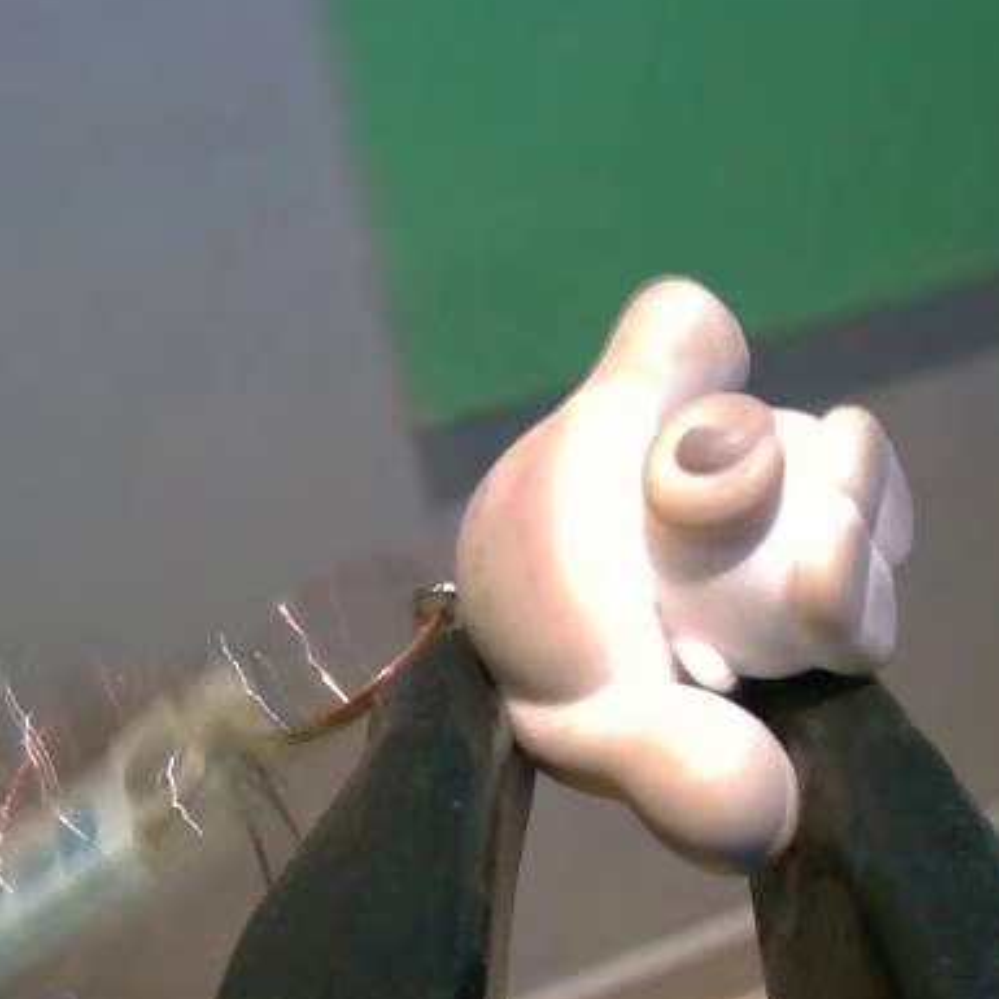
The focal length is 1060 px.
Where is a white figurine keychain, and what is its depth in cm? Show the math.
Pixel: (678, 535)
Edges: (550, 773), (822, 416)
Apparent span = √((822 − 550)² + (773 − 416)²) = 449 px
True span ≈ 3.5 cm
Distance from the camera = focal length × true span ÷ apparent span = 1060 × 3.5 ÷ 449 = 8.3 cm
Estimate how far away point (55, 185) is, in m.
0.414
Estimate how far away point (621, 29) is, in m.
0.443
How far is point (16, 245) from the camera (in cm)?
42.1
